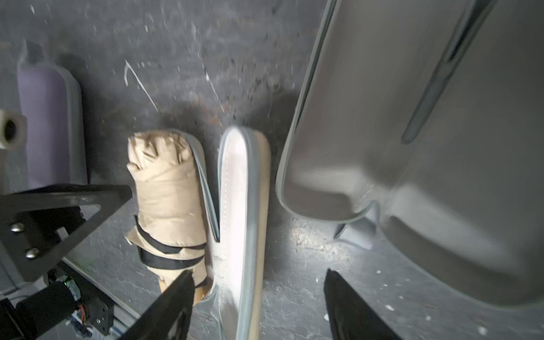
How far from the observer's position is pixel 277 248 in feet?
0.65

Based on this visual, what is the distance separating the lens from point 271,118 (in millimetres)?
176

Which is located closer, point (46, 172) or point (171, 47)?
point (171, 47)

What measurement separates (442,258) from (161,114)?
0.968 feet

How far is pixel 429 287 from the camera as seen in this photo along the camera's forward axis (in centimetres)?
15.4

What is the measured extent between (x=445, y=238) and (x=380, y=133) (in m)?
0.09

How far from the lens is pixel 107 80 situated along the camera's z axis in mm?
242

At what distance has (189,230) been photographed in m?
0.18

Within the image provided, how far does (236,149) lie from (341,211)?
10.5 centimetres

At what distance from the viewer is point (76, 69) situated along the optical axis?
0.26 metres

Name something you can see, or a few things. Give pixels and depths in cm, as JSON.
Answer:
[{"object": "lilac sleeve", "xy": [49, 126], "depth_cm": 23.8}, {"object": "open black sleeve", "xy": [411, 147], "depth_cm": 14.3}, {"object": "cream umbrella", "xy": [167, 193], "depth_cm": 17.5}]

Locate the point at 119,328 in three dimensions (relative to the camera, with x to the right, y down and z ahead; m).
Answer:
(-0.245, 0.254, 0.327)

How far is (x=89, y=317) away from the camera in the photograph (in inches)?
13.15

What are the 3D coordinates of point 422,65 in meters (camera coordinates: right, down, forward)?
(0.113, -0.068, 0.133)

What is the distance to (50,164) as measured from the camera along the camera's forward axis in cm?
25.0

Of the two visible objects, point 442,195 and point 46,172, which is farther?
point 46,172

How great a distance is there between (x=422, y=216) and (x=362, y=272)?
2.62 inches

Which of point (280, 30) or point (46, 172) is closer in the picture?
point (280, 30)
